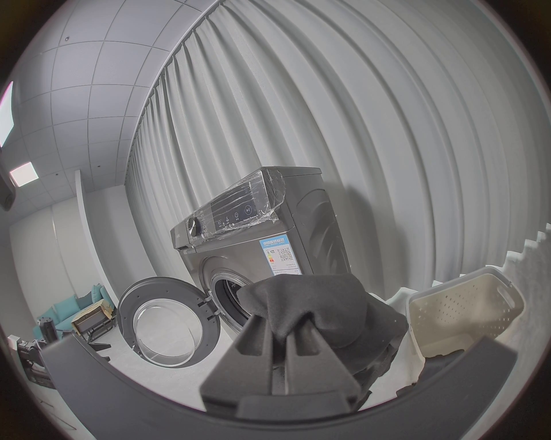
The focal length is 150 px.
Let me check the distance from the spot at pixel [172, 110] to the spot at pixel [208, 238].
A: 166.0 cm B: 281.4 cm
A

How much farther off is the spot at pixel [372, 177] than the spot at pixel [195, 219]?
A: 48.0 cm B: 31.3 cm C: 20.5 cm
C

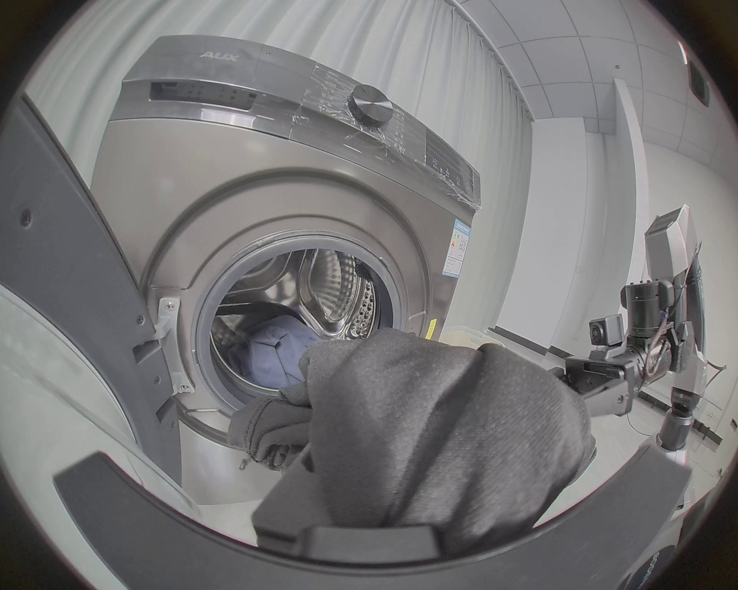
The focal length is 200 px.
Let me check the distance from the spot at pixel [323, 296] to the spot at pixel [204, 191].
A: 25.6 cm B: 45.9 cm
B

How much farther off is the spot at pixel [289, 367] than the spot at pixel [204, 191]?
A: 6.9 cm B: 31.9 cm C: 68.7 cm D: 14.8 cm
B

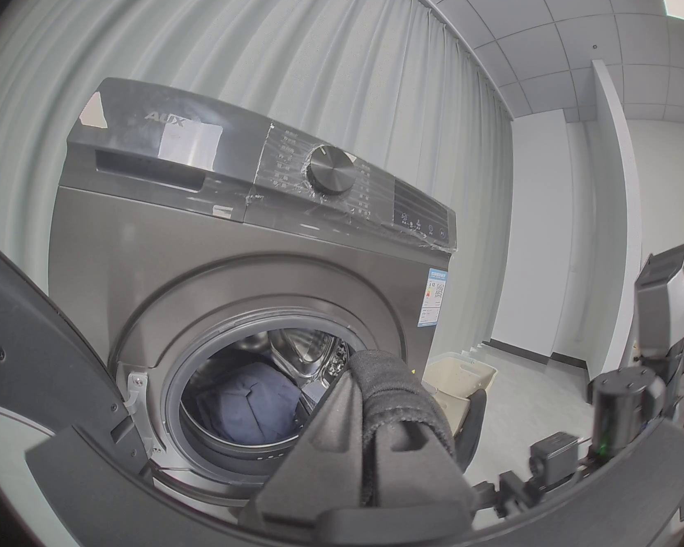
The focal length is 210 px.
Let me check the distance from the spot at pixel [473, 248] to the crumpled blue garment at [245, 411].
A: 289.1 cm B: 487.6 cm C: 822.3 cm D: 171.4 cm
D

How much farther off is the spot at pixel [473, 248] than the crumpled blue garment at [245, 411]?
A: 41.4 cm B: 66.3 cm C: 106.1 cm
C

